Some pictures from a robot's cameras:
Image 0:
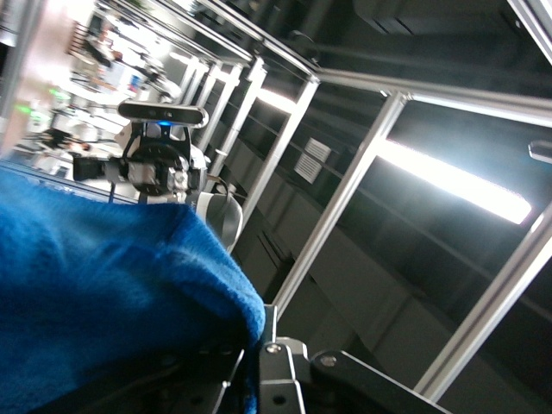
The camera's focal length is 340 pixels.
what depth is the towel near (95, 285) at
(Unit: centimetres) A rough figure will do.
About 11 cm.
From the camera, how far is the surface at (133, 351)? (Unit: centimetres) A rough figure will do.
About 11 cm.
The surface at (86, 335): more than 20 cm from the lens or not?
No.
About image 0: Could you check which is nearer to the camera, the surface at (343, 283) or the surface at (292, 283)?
The surface at (292, 283).
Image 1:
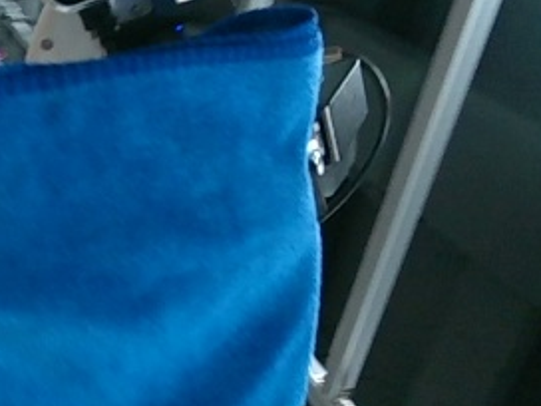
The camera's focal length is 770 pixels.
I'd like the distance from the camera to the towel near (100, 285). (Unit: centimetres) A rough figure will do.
About 21 cm.
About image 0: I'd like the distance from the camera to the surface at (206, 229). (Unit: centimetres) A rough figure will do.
About 13 cm.
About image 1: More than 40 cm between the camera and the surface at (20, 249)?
No.
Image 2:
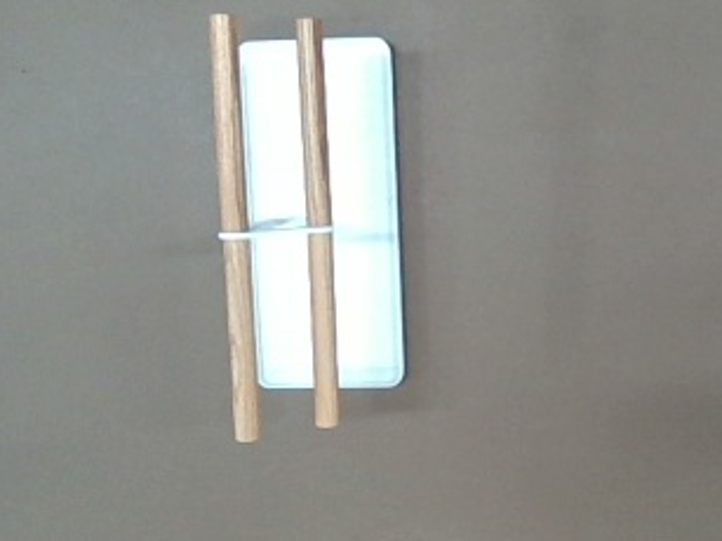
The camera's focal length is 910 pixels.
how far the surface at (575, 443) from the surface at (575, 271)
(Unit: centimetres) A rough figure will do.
About 12 cm.
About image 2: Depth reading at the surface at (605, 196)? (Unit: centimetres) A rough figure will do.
About 61 cm.
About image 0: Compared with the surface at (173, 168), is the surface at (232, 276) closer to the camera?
Yes.
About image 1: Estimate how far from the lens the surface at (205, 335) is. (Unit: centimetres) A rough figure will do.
About 24 cm.
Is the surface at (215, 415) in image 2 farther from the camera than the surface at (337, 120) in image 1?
Yes.
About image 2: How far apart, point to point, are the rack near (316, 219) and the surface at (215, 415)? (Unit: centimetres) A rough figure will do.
About 19 cm.
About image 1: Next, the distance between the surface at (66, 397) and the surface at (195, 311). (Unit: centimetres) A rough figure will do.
About 5 cm.
